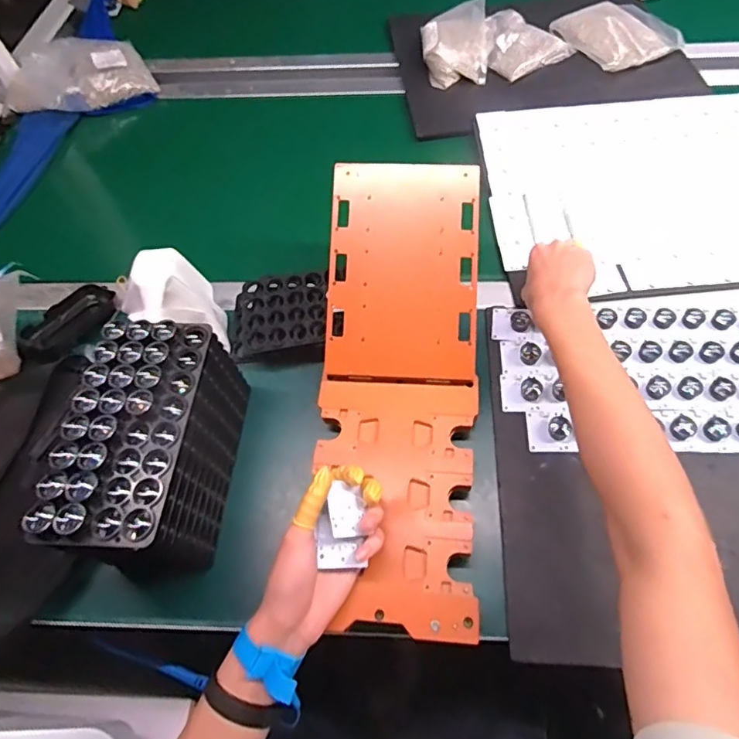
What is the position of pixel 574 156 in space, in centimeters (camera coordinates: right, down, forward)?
(30.7, -31.8, 72.6)

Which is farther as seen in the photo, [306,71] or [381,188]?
[306,71]

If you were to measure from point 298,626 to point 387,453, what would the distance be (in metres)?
0.168

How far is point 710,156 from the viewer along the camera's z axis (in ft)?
2.328

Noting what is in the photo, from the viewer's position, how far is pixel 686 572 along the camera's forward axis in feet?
1.054

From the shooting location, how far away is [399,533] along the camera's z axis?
0.507m

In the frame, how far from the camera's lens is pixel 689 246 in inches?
25.78

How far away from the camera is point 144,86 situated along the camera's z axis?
2.871 ft

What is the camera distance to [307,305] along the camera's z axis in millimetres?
617

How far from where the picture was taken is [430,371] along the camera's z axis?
554 mm

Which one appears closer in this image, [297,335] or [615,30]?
[297,335]

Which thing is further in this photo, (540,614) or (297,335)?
(297,335)

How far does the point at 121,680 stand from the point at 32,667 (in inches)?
4.42

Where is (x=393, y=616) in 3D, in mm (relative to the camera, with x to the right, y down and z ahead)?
(22, 209, 476)

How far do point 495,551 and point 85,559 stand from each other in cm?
38.8

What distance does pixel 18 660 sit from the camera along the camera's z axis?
75.2 centimetres

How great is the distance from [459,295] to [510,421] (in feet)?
0.485

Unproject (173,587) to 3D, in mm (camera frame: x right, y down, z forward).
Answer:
(-192, 212, 561)

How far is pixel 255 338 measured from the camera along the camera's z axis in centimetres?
60.4

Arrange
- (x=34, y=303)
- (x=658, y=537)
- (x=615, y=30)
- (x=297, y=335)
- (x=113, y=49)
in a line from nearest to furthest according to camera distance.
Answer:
(x=658, y=537) < (x=297, y=335) < (x=34, y=303) < (x=615, y=30) < (x=113, y=49)

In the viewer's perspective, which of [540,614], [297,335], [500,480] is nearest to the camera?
[540,614]

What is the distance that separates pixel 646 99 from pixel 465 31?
1.048 feet

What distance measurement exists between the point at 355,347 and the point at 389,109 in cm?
46.6
